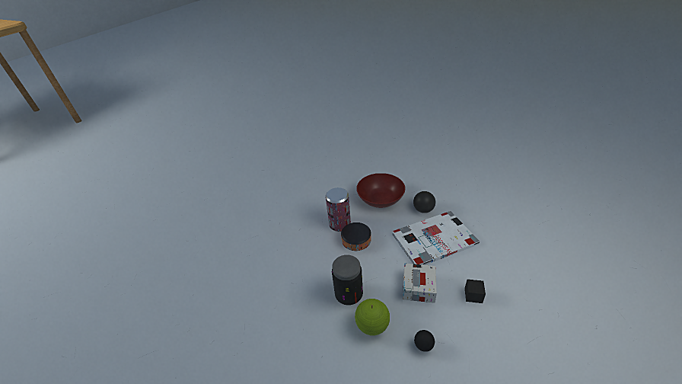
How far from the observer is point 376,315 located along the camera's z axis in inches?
29.01

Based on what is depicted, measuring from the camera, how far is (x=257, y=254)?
980 millimetres

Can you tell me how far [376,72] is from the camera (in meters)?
1.949

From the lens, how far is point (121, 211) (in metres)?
1.171

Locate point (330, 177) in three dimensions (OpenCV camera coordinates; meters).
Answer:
(-0.037, -0.050, 1.231)

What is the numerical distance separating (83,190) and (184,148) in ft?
1.268

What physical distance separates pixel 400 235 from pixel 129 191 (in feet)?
3.232

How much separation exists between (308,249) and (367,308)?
0.290m

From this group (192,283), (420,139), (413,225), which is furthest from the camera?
(420,139)

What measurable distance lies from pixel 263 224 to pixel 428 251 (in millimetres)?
500

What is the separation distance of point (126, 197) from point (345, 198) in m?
0.821

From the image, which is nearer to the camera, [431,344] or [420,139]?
[431,344]

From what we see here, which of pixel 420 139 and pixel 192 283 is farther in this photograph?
pixel 420 139

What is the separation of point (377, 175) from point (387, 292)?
1.384ft

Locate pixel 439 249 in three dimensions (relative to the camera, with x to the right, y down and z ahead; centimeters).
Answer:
(26.6, 15.5, 93.2)

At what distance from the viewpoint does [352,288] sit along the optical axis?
78.9cm

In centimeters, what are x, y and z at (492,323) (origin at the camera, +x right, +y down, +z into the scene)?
(34.0, 29.5, 77.6)

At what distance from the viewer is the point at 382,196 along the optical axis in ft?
3.705

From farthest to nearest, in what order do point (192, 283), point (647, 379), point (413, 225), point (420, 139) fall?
point (420, 139)
point (413, 225)
point (192, 283)
point (647, 379)

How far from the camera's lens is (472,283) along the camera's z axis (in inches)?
32.14

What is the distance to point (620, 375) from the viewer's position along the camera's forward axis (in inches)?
26.65

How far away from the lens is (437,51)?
2.143 meters

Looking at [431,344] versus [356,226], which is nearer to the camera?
[431,344]
